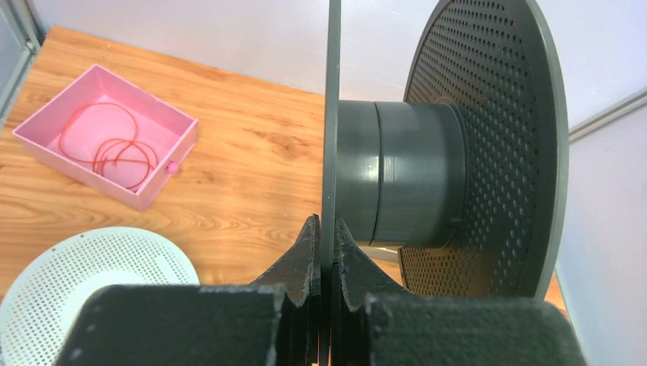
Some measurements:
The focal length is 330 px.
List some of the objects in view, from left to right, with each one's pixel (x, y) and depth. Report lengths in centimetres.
white perforated round plate: [40, 309], 36.0 cm
pink box: [103, 131], 51.6 cm
red string: [111, 151], 50.8 cm

